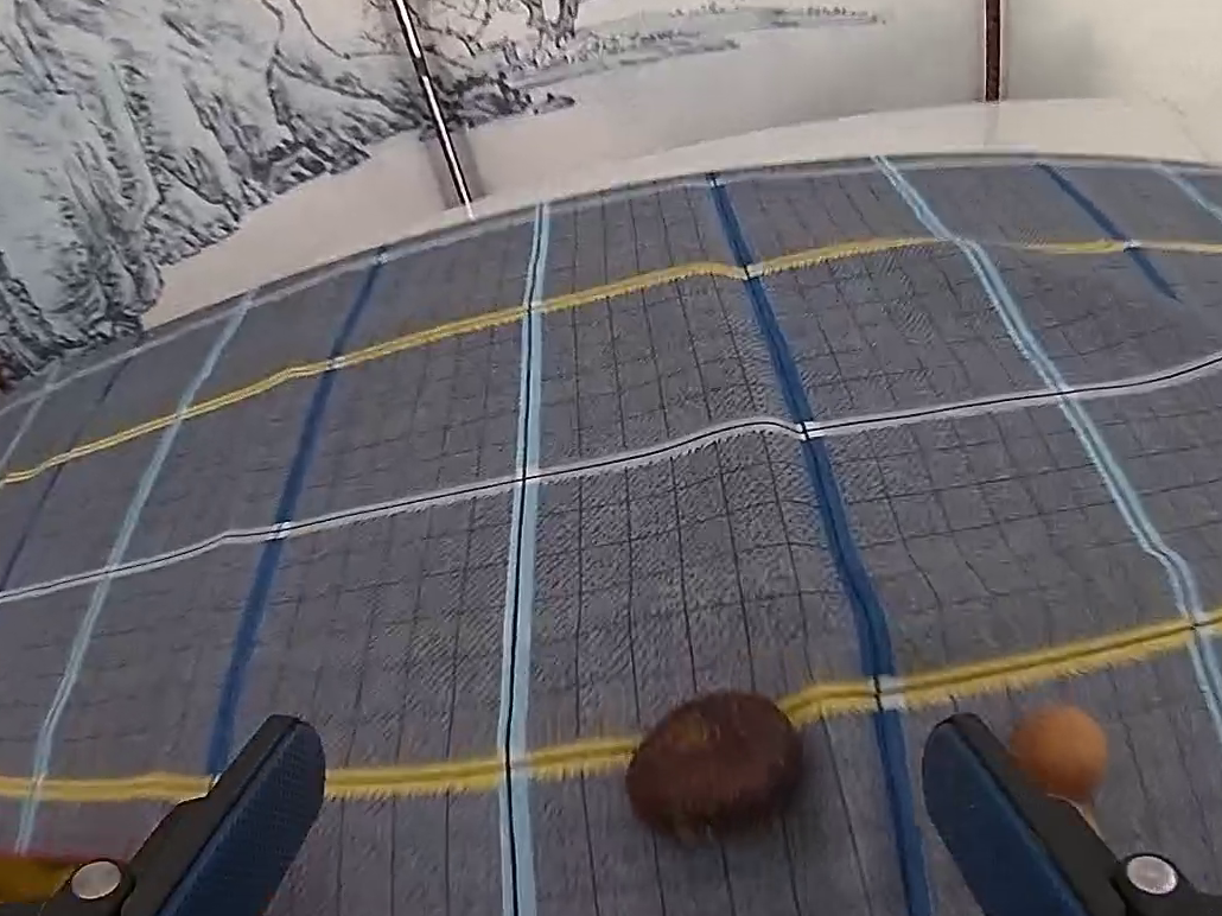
[request] What's the grasp width for the dark brown fruit at (713, 764) in centimetres?
[reply] 4.1 cm.
[request] Not the pixel distance, the real one: how far is the dark brown fruit at (713, 764) from the tan round fruit at (1057, 748) in centimetres?
[reply] 8.1 cm.
